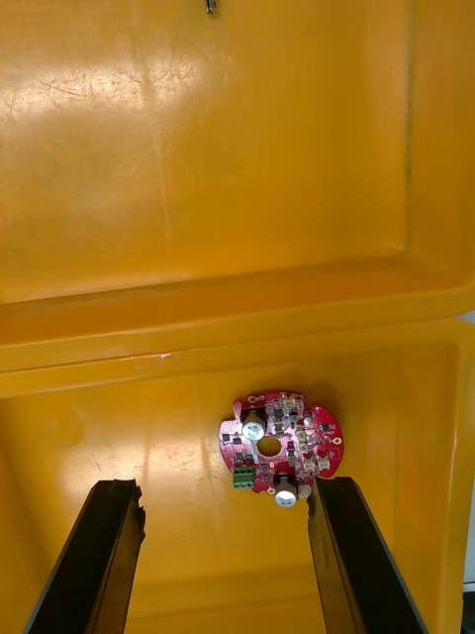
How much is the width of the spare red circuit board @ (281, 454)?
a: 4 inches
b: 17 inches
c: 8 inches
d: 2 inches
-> a
